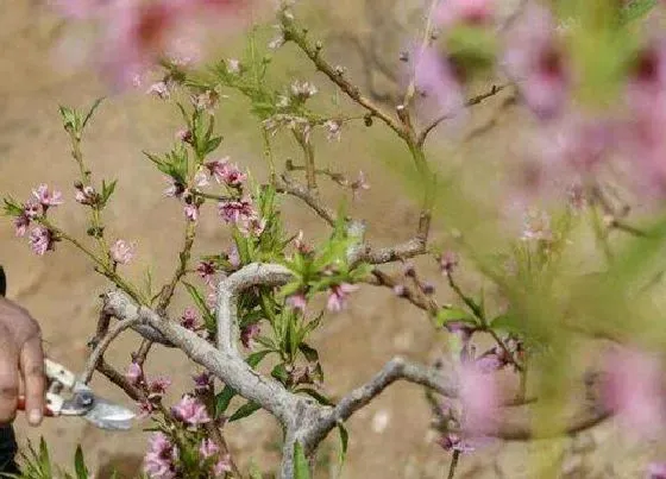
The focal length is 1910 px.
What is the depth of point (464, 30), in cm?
123.0
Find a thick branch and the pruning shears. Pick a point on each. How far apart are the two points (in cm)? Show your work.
Thick branch: pixel (212, 358), depth ≈ 188.5 cm
Pruning shears: pixel (80, 401), depth ≈ 172.4 cm
Gap across the image ≈ 11.3 cm
Depth gap = 188.5 − 172.4 = 16.1 cm
Distance = √(gap across the image² + depth gap²) = √(11.3² + 16.1²) = 19.7 cm
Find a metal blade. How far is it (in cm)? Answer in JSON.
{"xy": [106, 413], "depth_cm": 174.0}
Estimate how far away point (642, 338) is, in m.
1.174
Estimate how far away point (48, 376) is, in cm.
173.7
